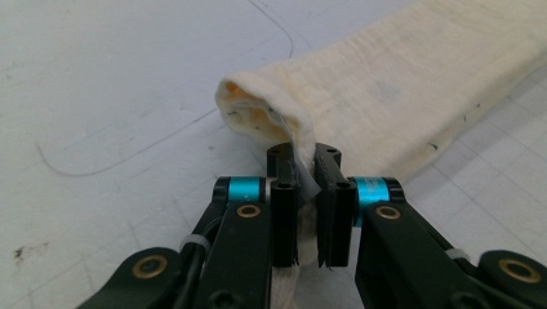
What distance separates the cloth located at (388,90) from the point at (525,175)?
67 millimeters
What distance separates the point at (493,225) from the point at (492,159)?
31 millimeters
What distance separates the point at (330,214) from the point at (306,121)?
32 millimeters
What distance separates the point at (387,162) from the point at (515,119)?
69 millimeters
What's the depth to the cloth located at (388,90)?
139 millimeters
